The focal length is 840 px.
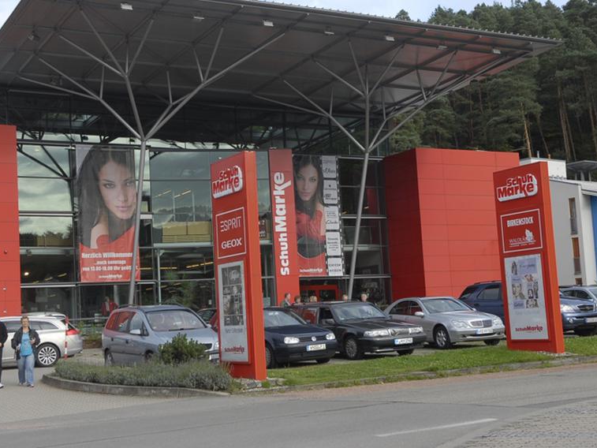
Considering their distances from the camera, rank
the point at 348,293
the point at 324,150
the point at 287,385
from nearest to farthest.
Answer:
the point at 287,385 → the point at 348,293 → the point at 324,150

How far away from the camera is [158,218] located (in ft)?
123

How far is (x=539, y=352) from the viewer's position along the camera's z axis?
733 inches

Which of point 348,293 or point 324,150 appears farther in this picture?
point 324,150

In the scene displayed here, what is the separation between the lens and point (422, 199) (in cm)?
4126

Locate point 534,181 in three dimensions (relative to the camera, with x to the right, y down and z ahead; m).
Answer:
(5.30, -0.95, 19.00)

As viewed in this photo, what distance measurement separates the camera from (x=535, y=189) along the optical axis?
1901cm

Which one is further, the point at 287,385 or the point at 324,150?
the point at 324,150

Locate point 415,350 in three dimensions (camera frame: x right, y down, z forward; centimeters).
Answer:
(322, 349, 2323)

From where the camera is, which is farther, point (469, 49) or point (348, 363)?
point (469, 49)

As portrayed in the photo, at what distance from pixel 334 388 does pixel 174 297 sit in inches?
897

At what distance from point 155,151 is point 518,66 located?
151ft

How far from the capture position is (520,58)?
37979mm

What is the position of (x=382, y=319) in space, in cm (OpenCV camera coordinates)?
(221, 251, 2200)

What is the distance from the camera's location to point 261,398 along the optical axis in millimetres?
14106

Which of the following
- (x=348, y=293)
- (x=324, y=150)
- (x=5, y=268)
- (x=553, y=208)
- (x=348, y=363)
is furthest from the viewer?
(x=553, y=208)

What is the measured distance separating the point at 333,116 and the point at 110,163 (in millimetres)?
14241

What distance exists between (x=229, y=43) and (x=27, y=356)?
19266 mm

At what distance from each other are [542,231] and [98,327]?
21.0m

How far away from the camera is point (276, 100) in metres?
43.5

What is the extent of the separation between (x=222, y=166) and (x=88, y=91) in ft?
61.6

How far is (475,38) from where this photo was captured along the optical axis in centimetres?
3523

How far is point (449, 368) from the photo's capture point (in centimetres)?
1671
